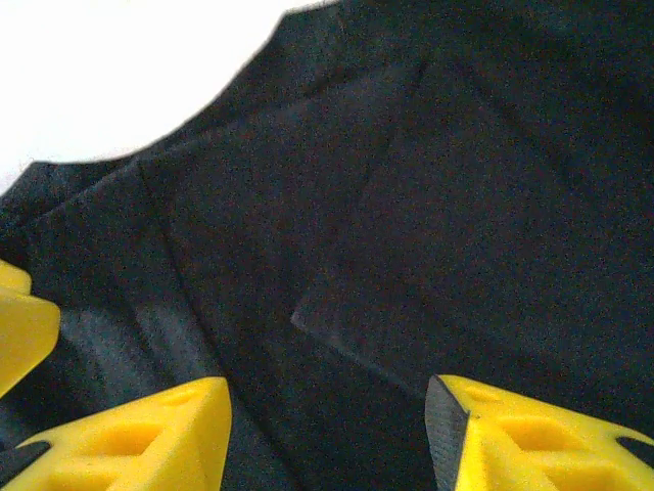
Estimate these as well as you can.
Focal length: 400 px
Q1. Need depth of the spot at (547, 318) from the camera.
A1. 121 millimetres.

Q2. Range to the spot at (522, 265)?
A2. 124 millimetres.

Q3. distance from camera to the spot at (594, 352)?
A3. 117 millimetres.

